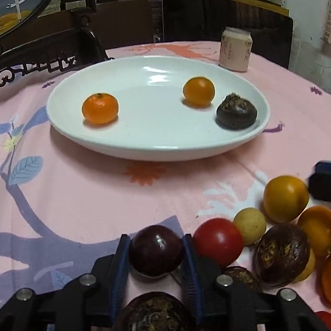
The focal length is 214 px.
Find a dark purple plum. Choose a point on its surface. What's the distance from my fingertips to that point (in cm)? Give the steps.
Where the fingertips would meet: pixel (154, 241), depth ~ 13.1 cm
Dark purple plum: pixel (156, 251), depth ~ 10.4 cm
Forward = object depth - fingertip depth = 10.4 - 13.1 = -2.7 cm
Right of the fingertips ~ 0.1 cm
Down from the fingertips ~ -0.2 cm
Total distance = sqrt(forward**2 + right**2 + down**2) = sqrt((-2.7)**2 + 0.1**2 + (-0.2)**2) = 2.7 cm
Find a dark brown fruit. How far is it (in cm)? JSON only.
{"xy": [236, 111], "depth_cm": 20.7}
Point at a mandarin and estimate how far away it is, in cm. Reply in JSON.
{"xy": [100, 108], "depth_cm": 19.7}
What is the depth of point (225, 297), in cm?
7.0
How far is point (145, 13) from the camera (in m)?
0.830
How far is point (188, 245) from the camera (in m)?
0.108
